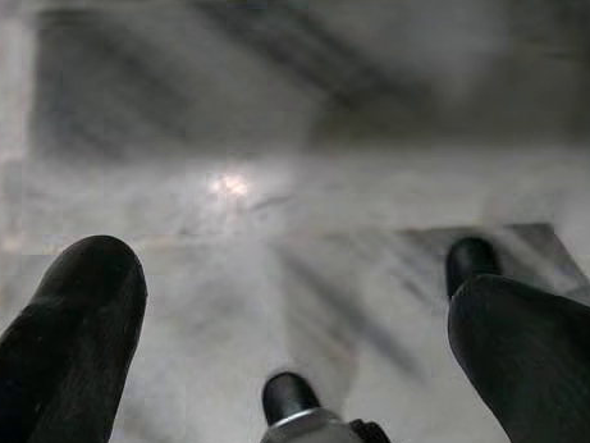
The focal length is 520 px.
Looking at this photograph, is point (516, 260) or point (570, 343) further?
point (516, 260)

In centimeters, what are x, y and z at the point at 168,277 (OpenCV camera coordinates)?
(-15.7, 7.0, 63.8)

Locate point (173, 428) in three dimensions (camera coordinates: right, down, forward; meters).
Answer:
(-0.149, 0.255, 0.619)

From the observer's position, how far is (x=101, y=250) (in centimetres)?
9.6

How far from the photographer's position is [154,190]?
0.65 m

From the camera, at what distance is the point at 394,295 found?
2.125 feet

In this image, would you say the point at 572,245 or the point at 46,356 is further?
the point at 572,245

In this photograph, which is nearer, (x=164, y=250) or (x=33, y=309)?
(x=33, y=309)

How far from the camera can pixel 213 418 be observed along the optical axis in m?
0.62

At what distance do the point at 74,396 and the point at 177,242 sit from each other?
58.9cm

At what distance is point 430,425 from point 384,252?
22.0cm

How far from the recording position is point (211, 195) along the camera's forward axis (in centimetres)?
65.1

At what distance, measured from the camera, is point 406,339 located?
64.3 cm

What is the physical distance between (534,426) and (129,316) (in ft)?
0.22

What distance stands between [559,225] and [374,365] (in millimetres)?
293

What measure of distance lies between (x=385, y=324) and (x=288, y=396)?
5.84 inches

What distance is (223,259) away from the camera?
64.3cm

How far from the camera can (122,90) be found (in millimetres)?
663

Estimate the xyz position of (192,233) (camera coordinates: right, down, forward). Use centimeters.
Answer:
(-12.7, 1.7, 64.5)

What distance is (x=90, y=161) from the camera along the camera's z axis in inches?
25.68

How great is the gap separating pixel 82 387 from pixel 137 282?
32mm
